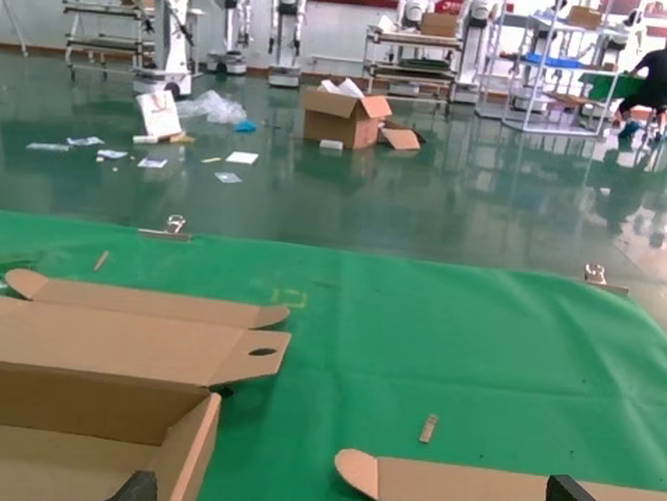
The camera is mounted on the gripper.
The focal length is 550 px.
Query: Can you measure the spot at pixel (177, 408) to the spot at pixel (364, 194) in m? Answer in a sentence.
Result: As the crow flies, the spot at pixel (177, 408) to the spot at pixel (364, 194) is 3.17 m.
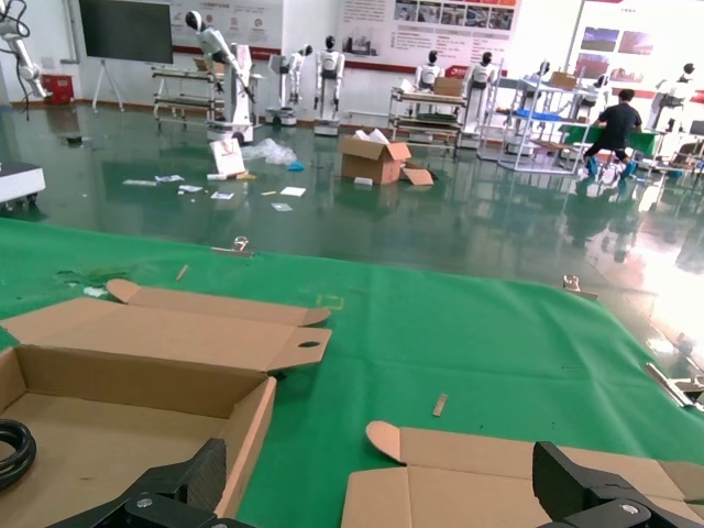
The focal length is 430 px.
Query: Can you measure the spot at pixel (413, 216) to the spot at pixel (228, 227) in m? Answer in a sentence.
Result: As the crow flies, the spot at pixel (413, 216) to the spot at pixel (228, 227) is 1.52 m.
